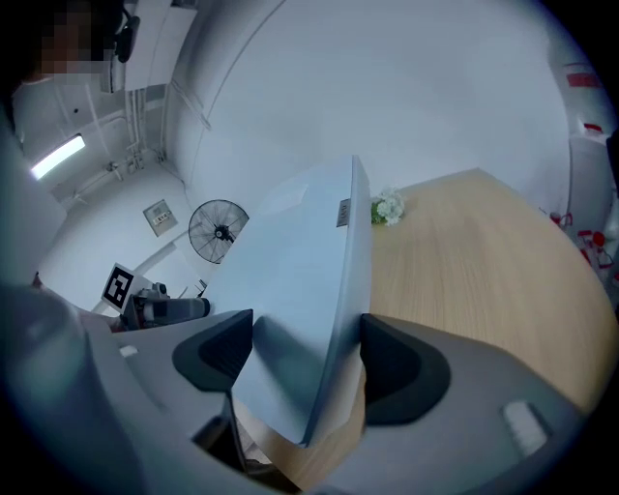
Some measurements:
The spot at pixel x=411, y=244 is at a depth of 31.5 centimetres.
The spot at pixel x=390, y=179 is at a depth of 67.0 centimetres.
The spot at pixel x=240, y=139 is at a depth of 102.4 centimetres.
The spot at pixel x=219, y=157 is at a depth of 128.9 centimetres.
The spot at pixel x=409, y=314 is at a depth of 19.0 centimetres.
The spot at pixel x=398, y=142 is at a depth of 54.6 centimetres.
